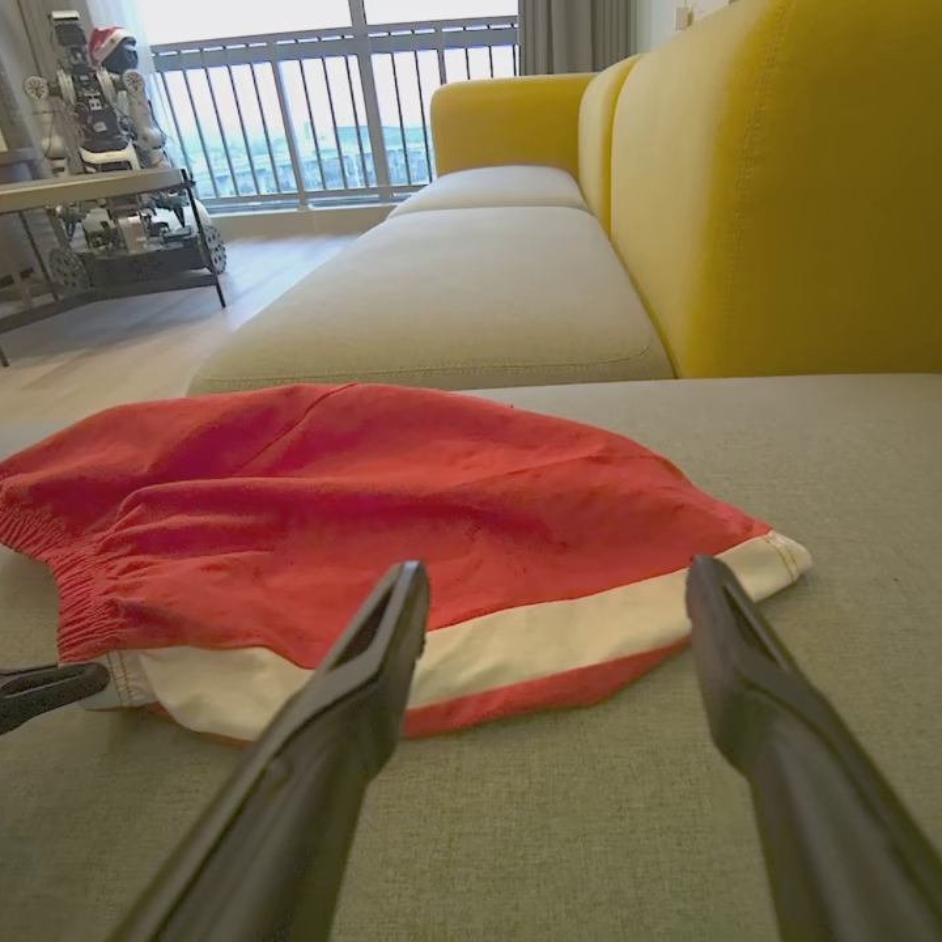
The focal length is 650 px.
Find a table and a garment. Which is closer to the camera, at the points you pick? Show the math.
Table: pixel (58, 191), depth ≈ 186.3 cm
Garment: pixel (363, 510), depth ≈ 29.3 cm
Depths: 29.3 < 186.3
Closer to the camera: garment
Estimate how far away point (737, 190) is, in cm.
59.8
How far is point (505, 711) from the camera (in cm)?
24.0
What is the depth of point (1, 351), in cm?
191.8
